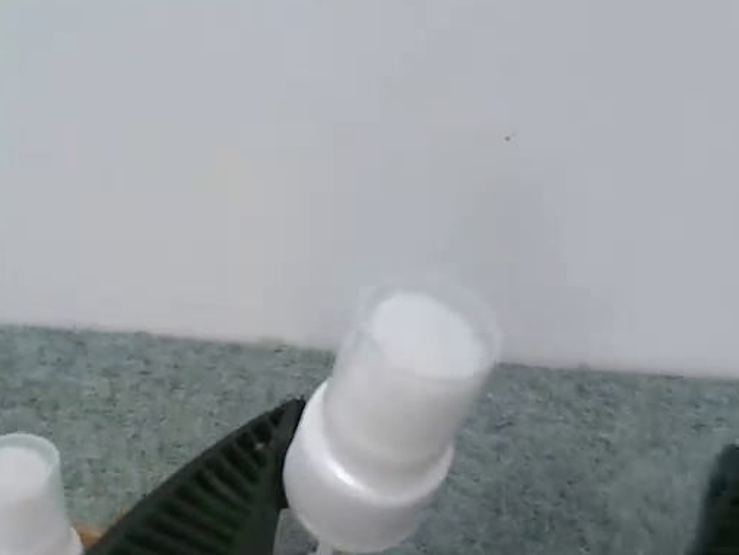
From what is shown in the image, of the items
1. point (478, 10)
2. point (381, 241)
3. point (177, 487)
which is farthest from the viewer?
point (381, 241)

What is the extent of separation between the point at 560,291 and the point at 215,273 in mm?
176

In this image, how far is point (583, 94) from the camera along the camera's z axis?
27.0 centimetres

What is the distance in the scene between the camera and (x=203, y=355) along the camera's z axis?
13.88 inches

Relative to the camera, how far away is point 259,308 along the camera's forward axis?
351mm

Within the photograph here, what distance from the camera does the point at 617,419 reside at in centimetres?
33.4

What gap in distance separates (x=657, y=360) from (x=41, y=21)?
13.21 inches

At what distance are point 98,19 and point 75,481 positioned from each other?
19.6 cm

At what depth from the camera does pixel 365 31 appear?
0.260 m

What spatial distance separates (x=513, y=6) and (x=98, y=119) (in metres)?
0.180

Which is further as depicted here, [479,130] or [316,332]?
[316,332]

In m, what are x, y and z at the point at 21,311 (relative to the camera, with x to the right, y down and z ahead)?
(-0.189, 0.019, 0.359)

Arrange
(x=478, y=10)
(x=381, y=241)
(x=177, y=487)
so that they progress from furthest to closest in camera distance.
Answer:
(x=381, y=241), (x=478, y=10), (x=177, y=487)

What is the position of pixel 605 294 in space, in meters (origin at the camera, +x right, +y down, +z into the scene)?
(0.119, 0.009, 0.333)

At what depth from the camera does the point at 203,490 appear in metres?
0.098

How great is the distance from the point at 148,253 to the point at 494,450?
0.197 metres

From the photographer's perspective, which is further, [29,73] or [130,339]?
[130,339]

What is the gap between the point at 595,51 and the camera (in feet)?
0.853

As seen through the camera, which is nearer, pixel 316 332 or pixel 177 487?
pixel 177 487

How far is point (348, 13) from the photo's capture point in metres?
0.256

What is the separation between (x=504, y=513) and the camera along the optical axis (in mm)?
290

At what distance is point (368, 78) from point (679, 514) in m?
0.235

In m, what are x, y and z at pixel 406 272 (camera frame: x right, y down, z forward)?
(0.019, -0.003, 0.331)
